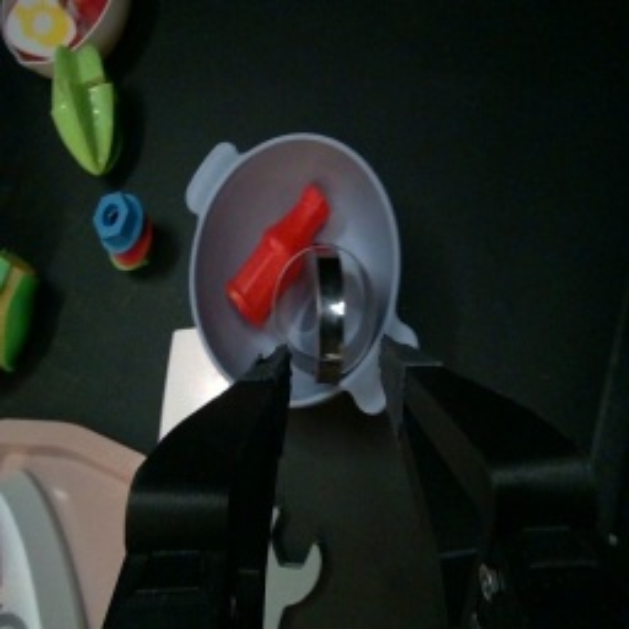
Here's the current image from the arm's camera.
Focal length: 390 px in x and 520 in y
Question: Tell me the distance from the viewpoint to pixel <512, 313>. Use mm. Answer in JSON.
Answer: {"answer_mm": 225}

